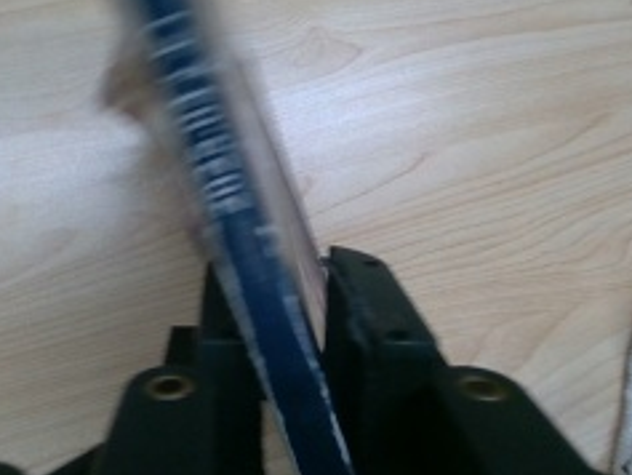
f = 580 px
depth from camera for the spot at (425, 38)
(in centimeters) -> 32.6
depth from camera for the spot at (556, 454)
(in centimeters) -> 6.4
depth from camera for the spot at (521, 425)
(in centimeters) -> 6.9
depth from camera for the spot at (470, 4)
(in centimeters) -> 33.8
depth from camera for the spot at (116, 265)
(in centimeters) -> 25.7
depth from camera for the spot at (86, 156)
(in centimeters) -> 26.2
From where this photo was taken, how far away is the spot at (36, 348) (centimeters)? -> 24.0
